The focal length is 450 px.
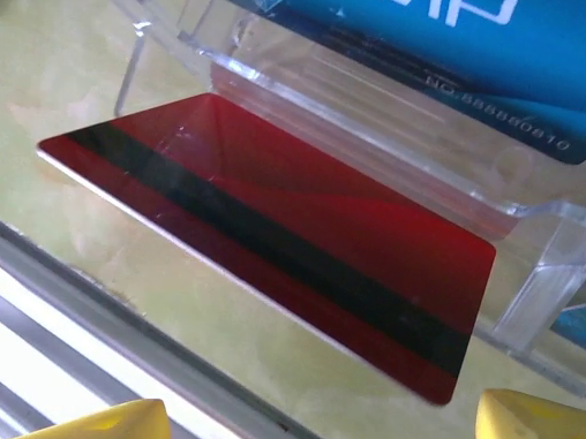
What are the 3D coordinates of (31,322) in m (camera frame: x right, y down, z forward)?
(-0.090, 0.035, 0.156)

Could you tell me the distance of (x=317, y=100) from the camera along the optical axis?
11.9 centimetres

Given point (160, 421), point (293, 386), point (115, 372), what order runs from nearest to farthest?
point (160, 421), point (293, 386), point (115, 372)

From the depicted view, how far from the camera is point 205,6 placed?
0.130 m

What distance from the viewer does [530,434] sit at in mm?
70

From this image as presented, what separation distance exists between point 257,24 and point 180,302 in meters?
0.082

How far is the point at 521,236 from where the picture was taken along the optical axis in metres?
0.103

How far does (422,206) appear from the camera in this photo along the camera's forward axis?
11.1 centimetres

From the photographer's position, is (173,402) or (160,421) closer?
(160,421)

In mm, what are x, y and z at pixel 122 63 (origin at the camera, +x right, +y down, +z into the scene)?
(-51, -47, 140)

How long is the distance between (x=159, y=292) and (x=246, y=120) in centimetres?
5.8

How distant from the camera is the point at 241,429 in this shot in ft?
0.420

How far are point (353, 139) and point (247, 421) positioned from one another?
0.278 feet

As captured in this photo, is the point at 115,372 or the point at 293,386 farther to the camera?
the point at 115,372

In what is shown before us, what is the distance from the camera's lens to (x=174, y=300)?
136mm

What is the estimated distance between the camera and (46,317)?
6.05 inches
